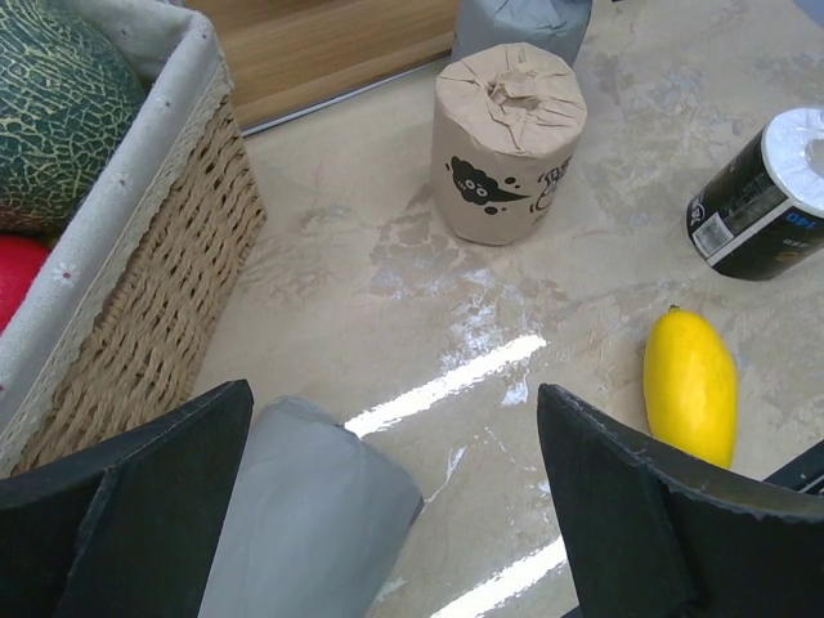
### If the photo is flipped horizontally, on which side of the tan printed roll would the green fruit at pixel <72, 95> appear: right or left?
Right

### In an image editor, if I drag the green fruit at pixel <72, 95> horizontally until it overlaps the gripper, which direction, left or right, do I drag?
Right

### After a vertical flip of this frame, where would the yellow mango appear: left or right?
Right

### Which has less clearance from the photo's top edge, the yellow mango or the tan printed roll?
The tan printed roll

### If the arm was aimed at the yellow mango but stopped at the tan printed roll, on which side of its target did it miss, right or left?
Left

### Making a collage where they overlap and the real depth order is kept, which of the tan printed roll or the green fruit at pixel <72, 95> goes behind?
The tan printed roll

